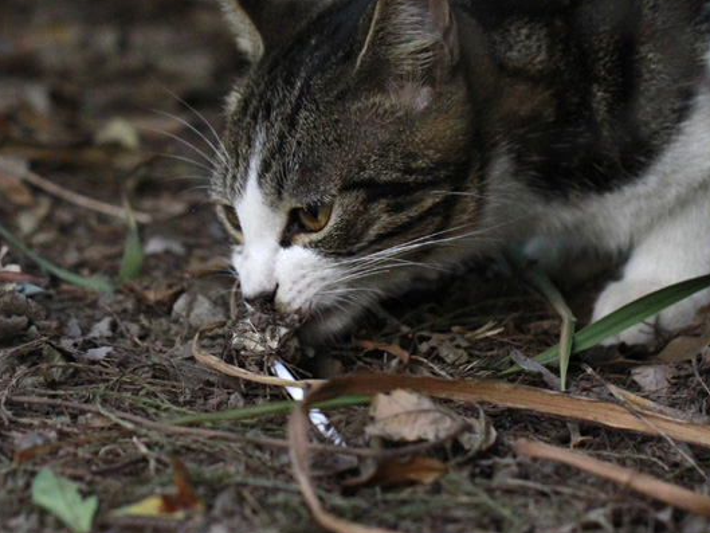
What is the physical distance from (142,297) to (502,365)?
0.98 metres

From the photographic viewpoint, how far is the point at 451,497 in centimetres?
222

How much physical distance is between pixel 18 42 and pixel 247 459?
2665mm

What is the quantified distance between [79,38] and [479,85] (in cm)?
224

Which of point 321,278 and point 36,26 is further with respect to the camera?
point 36,26

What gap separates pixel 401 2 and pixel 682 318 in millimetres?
1159

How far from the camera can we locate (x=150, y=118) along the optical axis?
4010mm

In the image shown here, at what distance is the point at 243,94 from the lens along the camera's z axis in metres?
2.98

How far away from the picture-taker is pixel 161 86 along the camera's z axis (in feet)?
13.4

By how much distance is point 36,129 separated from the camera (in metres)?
3.83

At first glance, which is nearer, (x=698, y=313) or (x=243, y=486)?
(x=243, y=486)

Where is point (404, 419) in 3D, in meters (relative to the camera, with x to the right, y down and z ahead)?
(0.10, 0.32, 2.38)

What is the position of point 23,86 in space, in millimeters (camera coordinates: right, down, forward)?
(-1195, -649, 4092)

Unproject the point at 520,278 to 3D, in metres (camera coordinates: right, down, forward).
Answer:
(0.46, 0.03, 3.24)

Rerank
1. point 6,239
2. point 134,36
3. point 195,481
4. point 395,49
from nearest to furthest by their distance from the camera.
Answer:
point 195,481 < point 395,49 < point 6,239 < point 134,36

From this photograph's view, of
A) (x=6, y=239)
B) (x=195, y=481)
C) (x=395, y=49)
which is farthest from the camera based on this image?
(x=6, y=239)

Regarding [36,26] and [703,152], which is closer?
[703,152]

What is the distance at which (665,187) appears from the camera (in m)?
2.95

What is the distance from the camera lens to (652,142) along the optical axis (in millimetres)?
2877

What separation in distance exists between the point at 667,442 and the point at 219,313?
1171 millimetres

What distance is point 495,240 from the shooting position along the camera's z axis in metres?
3.04

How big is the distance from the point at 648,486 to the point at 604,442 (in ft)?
0.85

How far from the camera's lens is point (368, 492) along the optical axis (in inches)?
88.4
